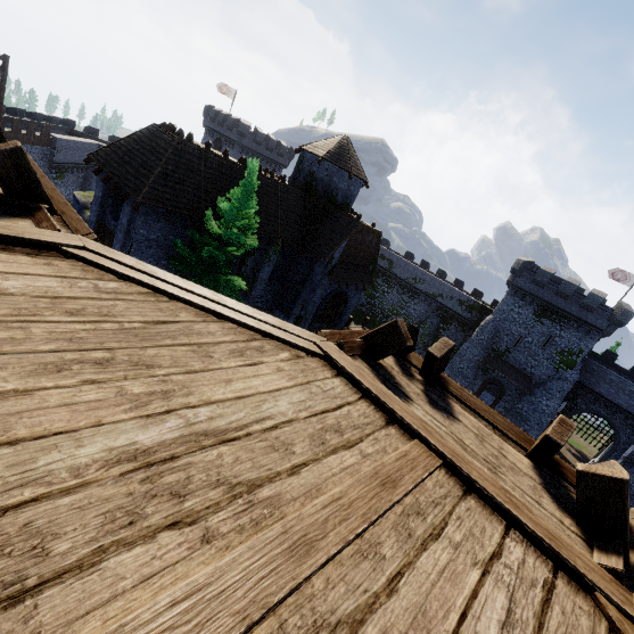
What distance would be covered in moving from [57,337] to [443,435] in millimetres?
2786

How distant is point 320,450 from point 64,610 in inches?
53.7

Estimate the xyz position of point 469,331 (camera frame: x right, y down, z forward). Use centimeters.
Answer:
(1992, 199, 4740)

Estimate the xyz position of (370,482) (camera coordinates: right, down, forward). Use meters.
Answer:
(0.31, 0.95, 2.07)

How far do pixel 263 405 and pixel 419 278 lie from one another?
169 ft

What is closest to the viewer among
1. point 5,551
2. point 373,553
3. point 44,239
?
point 5,551

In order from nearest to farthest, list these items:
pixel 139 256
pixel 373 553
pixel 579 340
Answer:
pixel 373 553, pixel 139 256, pixel 579 340

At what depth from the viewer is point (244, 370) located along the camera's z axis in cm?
257

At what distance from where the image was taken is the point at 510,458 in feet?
10.4

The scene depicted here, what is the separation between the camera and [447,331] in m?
49.1

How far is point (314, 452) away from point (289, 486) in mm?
343

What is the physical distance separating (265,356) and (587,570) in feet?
8.11

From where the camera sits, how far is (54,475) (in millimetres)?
1362

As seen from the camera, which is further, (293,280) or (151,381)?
(293,280)

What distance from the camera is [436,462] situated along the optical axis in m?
2.55

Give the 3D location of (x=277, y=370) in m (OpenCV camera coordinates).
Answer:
(-0.30, 0.41, 2.77)

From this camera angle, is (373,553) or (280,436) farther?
(280,436)

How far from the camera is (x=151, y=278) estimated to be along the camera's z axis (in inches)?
123

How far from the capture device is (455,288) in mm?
48170

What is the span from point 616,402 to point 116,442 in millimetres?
49162

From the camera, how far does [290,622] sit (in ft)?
4.15

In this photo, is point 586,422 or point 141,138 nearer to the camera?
point 141,138

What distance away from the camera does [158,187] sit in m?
18.3
